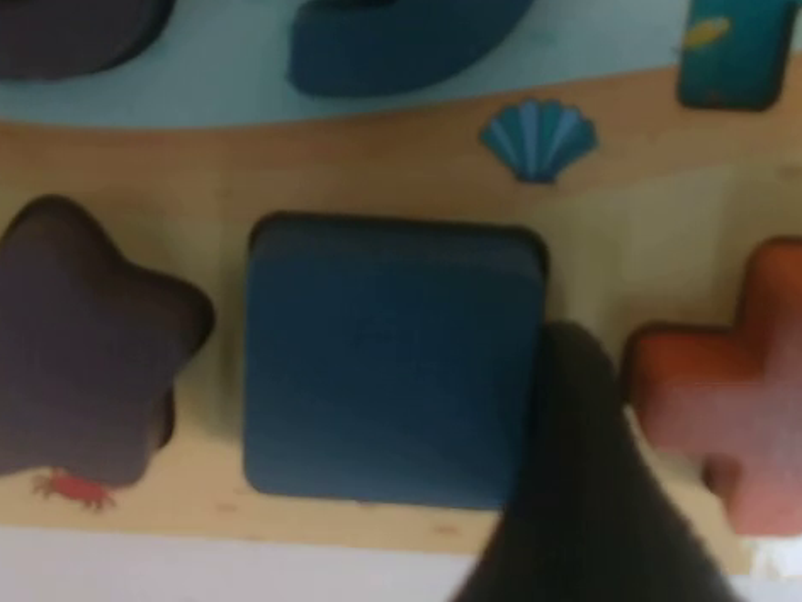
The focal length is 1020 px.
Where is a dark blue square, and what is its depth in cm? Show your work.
Pixel: (388, 356)
Endpoints: (382, 503), (401, 219)
Size in pixels = sqrt((401 - 382)**2 + (503 - 219)**2) = 285 px
Physical size ~ 3.5 cm
Distance = focal length * physical size / size in pixels = 1020 * 3.5 / 285 = 12.5 cm
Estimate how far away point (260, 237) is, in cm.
11.4
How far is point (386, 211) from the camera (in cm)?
11.7
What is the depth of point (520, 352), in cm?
11.4
